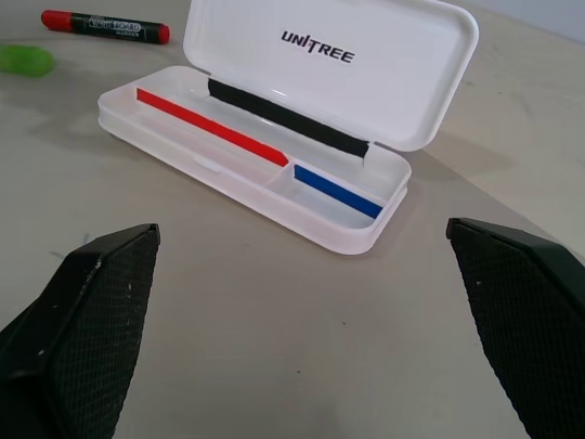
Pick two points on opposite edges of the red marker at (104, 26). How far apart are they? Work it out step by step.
True size ≈ 12.1 cm
Endpoints: (42, 19), (169, 35)
Size in pixels = sqrt((169 - 42)^2 + (35 - 19)^2) = 128 px
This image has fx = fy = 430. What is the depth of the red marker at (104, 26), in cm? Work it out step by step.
Distance from the camera = focal length * true size / size in pixels = 430 * 12.1 / 128 = 40.6 cm
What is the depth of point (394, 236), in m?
0.241
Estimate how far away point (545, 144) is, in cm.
34.7
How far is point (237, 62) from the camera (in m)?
0.295
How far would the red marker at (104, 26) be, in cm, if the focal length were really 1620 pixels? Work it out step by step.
Distance from the camera = focal length * true size / size in pixels = 1620 * 12.1 / 128 = 153.1 cm
